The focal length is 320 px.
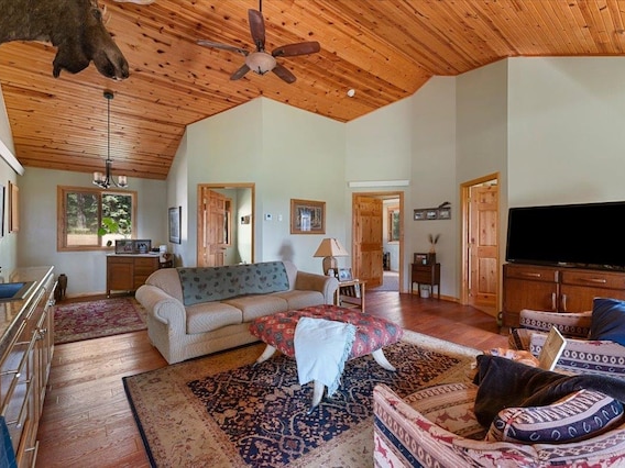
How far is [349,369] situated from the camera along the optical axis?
269 centimetres

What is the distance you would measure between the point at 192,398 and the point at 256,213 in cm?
323

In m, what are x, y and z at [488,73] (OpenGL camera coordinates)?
(2.49, 2.29, -4.56)

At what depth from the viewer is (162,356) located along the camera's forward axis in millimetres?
2970

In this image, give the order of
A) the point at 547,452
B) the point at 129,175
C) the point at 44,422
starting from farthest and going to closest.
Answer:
the point at 129,175, the point at 44,422, the point at 547,452

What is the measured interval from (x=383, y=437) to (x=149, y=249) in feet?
20.2

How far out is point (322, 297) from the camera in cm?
385

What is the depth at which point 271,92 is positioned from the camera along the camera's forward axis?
5.00 metres

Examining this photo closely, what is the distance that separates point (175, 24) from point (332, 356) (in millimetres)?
3778

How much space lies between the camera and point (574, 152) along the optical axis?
372cm

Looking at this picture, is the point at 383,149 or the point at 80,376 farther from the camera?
the point at 383,149

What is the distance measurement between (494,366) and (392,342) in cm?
125

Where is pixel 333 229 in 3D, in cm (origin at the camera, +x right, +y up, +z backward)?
(41, 9, -610)

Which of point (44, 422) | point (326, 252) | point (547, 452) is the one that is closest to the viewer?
point (547, 452)

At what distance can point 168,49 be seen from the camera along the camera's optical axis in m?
3.80

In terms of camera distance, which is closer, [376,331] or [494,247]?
[376,331]

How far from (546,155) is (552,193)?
1.57 feet

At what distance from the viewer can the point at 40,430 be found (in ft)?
6.16

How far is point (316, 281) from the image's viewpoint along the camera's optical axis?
155 inches

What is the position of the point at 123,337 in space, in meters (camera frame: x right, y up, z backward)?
(-2.09, -1.15, -3.49)

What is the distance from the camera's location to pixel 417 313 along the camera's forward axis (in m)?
4.56

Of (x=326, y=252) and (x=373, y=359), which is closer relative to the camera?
(x=373, y=359)

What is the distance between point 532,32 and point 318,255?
353 cm
